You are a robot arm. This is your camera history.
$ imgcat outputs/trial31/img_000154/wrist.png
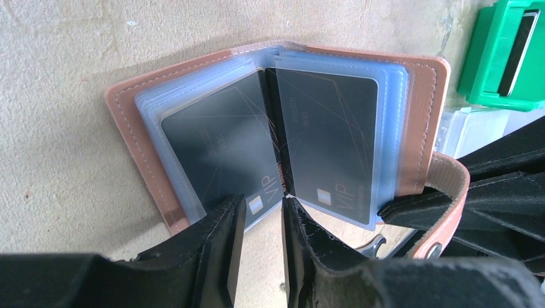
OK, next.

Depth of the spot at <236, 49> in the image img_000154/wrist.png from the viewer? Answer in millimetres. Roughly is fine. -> 142 mm
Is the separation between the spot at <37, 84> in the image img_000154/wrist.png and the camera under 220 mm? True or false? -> true
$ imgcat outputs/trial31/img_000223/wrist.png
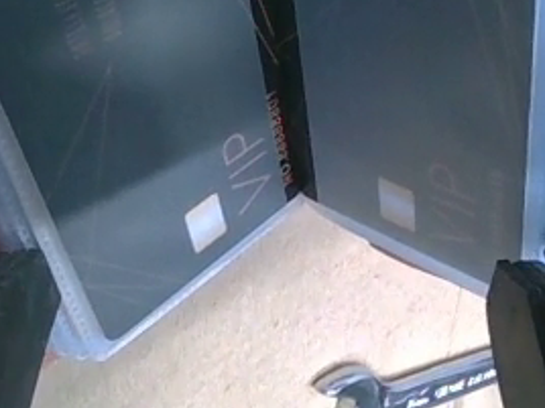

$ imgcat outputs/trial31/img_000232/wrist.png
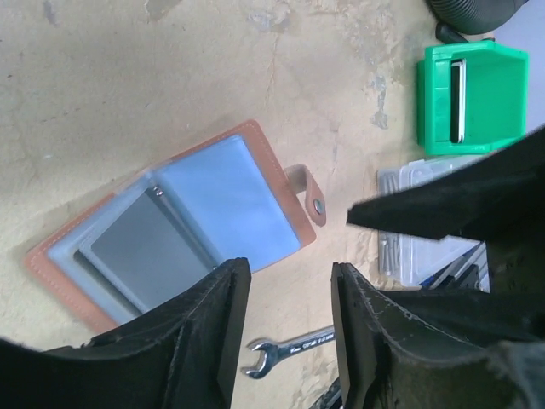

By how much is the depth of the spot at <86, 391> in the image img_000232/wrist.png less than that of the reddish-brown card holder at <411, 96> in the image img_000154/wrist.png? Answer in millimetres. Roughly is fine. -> 63 mm
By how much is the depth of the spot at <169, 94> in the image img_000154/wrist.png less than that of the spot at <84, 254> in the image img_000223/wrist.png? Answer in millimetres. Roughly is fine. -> 40 mm
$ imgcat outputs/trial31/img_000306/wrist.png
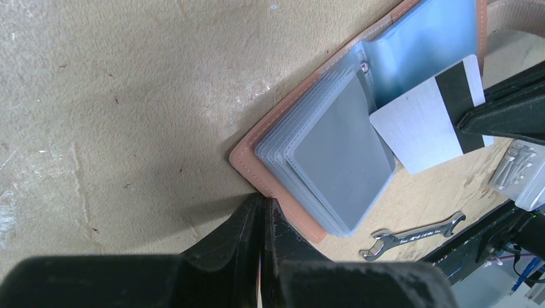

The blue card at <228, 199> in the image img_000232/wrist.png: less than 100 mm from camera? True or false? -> false
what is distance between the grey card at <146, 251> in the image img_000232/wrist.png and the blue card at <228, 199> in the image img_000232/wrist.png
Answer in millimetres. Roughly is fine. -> 64 mm
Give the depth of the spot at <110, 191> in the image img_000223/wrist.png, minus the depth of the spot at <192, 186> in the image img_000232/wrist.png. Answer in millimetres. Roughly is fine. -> -95 mm
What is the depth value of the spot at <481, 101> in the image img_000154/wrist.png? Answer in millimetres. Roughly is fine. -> 328 mm
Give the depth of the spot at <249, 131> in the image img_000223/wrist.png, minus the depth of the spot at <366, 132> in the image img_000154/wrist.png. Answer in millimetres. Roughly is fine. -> 49 mm
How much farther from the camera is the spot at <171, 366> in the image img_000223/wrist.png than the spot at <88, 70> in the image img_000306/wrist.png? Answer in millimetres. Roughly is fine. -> 119 mm
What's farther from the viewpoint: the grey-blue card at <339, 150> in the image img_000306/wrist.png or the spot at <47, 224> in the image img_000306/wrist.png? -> the grey-blue card at <339, 150> in the image img_000306/wrist.png
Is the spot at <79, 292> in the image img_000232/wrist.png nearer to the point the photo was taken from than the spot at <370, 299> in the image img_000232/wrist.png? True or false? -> false
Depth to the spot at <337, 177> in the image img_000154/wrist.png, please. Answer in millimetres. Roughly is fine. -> 148 mm
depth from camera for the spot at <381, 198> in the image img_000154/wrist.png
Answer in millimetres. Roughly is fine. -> 140 mm
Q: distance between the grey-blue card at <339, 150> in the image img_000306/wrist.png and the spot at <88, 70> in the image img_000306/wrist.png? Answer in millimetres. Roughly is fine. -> 110 mm
